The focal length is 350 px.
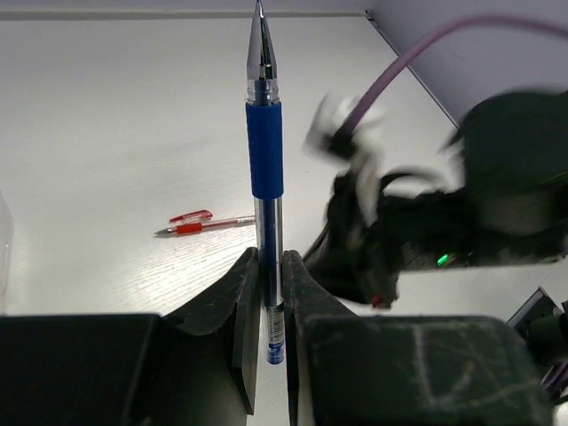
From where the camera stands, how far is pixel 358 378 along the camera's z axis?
0.030 meters

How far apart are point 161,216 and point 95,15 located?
1.186 ft

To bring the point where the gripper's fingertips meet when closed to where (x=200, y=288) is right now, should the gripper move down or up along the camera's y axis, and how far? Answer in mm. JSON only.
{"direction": "down", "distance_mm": 63}

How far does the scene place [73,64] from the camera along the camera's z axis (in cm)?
46.4

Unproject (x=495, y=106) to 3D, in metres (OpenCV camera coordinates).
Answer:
(0.105, -0.056, 0.173)

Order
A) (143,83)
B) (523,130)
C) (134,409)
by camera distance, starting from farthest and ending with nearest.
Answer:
1. (143,83)
2. (523,130)
3. (134,409)

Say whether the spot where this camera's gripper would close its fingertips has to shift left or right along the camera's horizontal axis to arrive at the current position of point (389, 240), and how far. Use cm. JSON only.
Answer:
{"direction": "right", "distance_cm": 7.6}

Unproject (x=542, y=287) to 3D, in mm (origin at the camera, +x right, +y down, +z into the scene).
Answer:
(453, 122, 608)

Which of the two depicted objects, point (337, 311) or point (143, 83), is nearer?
point (337, 311)

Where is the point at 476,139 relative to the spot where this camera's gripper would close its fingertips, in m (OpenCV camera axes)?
(0.100, -0.055, 0.021)

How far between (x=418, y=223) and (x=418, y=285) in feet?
1.017

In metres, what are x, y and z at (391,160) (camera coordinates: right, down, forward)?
(0.188, -0.103, 0.620)

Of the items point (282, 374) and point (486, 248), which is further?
point (282, 374)

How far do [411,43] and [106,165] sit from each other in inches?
30.05

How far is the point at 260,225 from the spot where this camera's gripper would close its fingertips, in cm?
3.8

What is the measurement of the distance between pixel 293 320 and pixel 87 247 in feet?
1.175

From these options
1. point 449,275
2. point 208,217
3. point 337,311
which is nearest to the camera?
point 337,311

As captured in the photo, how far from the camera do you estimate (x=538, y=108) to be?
0.537 ft

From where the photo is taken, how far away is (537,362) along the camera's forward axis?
0.510m

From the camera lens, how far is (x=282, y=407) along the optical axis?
0.362m

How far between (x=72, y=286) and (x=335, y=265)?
261mm

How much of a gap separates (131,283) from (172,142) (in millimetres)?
198

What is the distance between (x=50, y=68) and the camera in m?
0.448

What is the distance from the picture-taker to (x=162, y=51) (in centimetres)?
53.5

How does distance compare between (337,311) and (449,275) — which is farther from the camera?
(449,275)

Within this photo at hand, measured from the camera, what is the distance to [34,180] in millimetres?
375

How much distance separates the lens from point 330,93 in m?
0.641
